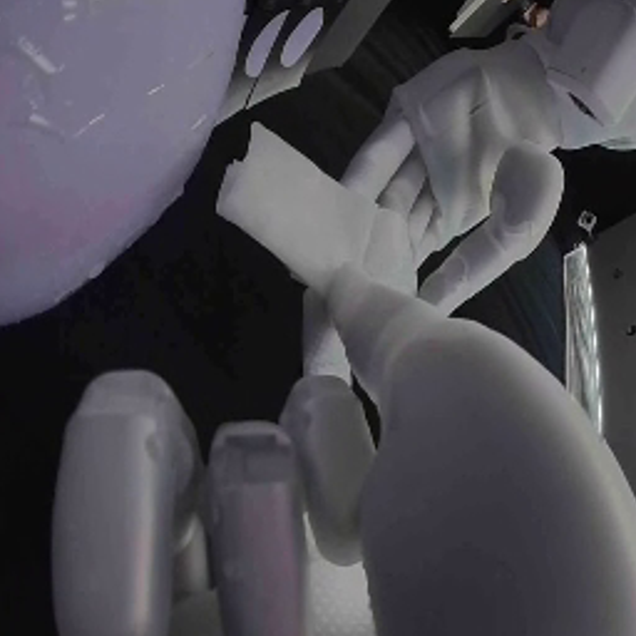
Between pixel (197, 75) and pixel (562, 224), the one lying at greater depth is pixel (562, 224).
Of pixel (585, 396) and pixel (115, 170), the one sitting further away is pixel (585, 396).
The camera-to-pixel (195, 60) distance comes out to 3.4 in.
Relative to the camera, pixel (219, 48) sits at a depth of 3.7 in.
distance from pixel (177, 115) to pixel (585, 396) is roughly 90.3 in
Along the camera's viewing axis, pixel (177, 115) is 3.7 in out.
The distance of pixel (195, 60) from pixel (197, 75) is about 0.2 in.
